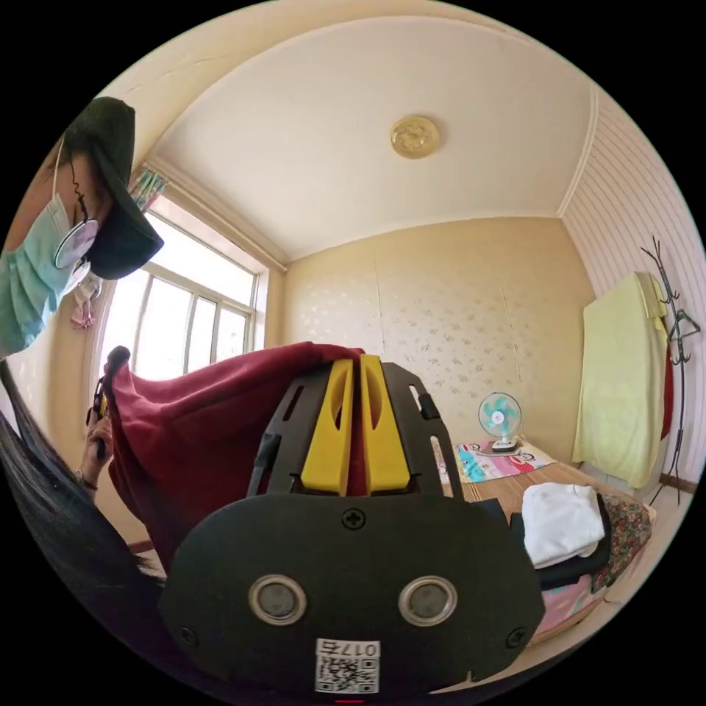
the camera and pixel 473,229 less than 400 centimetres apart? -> yes
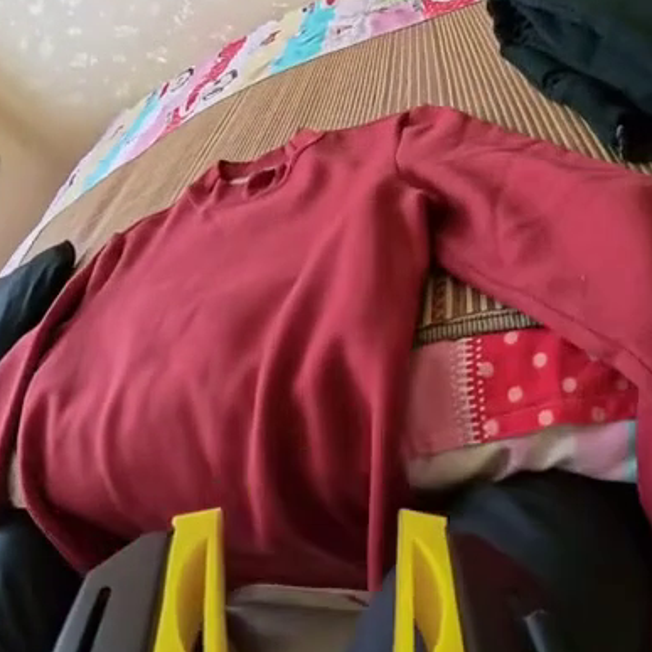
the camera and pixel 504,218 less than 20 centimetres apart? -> no
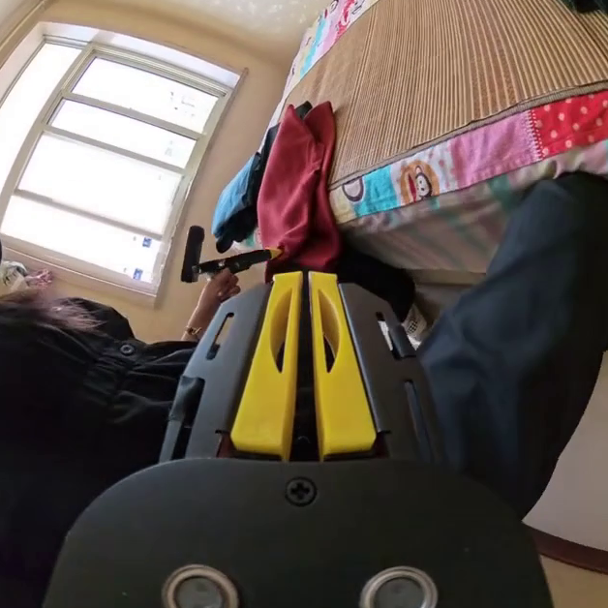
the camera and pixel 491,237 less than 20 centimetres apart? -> no
